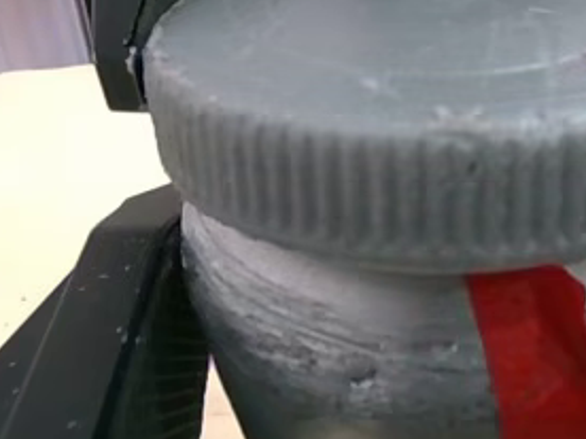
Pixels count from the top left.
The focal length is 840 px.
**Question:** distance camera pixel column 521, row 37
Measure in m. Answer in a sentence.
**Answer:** Judging by eye, pixel column 521, row 37 is 0.063 m from the camera.

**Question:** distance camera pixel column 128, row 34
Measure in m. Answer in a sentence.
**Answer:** Judging by eye, pixel column 128, row 34 is 0.076 m from the camera.

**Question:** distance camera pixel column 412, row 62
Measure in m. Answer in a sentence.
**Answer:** Judging by eye, pixel column 412, row 62 is 0.062 m from the camera.

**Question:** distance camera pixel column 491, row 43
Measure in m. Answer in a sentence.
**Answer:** Judging by eye, pixel column 491, row 43 is 0.063 m from the camera.

